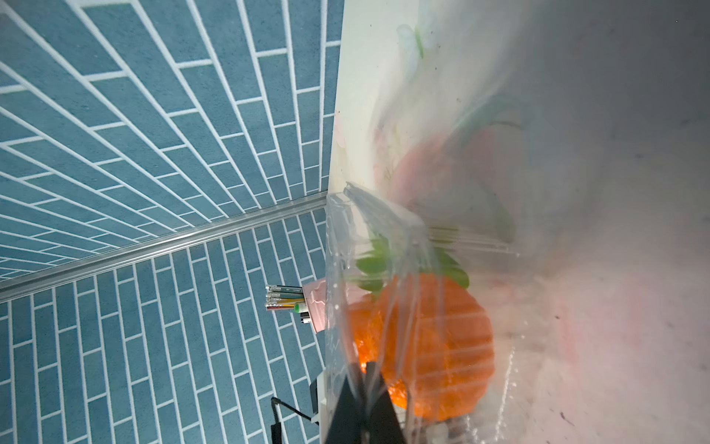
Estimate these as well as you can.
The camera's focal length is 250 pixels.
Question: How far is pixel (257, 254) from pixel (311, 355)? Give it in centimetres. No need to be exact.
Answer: 28 cm

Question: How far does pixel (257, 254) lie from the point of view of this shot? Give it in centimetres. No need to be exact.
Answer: 67 cm

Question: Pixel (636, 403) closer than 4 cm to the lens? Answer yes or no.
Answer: no

